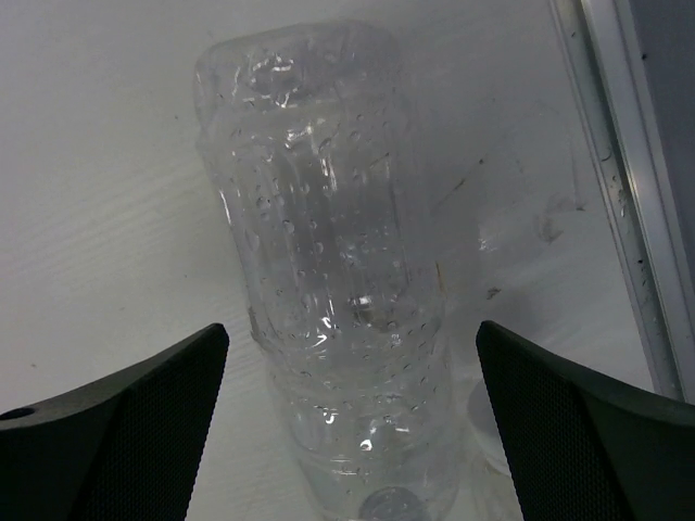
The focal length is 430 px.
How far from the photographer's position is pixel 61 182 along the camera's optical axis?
0.565 ft

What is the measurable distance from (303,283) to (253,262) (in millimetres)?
23

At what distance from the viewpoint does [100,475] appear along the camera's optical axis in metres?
0.073

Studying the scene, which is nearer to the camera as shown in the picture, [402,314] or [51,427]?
[51,427]

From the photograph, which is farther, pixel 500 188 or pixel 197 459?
pixel 500 188

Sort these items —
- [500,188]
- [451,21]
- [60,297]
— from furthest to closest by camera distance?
[60,297], [500,188], [451,21]

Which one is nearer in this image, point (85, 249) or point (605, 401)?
point (605, 401)

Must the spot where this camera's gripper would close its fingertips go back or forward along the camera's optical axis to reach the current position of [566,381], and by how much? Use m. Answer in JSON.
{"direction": "back", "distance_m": 0.062}

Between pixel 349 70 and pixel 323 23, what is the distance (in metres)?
0.018

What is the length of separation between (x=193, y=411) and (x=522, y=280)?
136mm

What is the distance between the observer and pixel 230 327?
0.194 m

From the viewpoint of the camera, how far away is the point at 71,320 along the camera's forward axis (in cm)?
19.6

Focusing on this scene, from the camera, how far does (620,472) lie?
6.8 centimetres

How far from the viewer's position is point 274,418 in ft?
0.696

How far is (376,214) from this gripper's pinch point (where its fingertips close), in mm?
44

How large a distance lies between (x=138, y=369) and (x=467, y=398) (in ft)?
0.484

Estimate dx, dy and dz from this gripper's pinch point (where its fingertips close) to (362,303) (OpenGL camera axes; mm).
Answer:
(4, 3, -26)

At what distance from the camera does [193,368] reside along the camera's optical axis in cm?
11.6

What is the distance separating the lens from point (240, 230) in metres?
0.173

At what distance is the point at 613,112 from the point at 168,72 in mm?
166

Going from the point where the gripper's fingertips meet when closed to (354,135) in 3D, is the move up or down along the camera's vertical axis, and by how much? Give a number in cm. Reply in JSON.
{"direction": "up", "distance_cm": 6.7}

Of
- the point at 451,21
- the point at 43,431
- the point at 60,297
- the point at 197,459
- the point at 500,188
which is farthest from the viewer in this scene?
the point at 60,297

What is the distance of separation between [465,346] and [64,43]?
0.197 meters

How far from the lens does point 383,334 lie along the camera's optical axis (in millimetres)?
180

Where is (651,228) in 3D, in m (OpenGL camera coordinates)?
(0.121, 0.016, -0.174)

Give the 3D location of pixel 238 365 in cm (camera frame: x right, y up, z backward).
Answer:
(-5.6, -4.6, -20.2)

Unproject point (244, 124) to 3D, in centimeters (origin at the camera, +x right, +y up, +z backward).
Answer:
(-4.2, 5.4, -16.1)
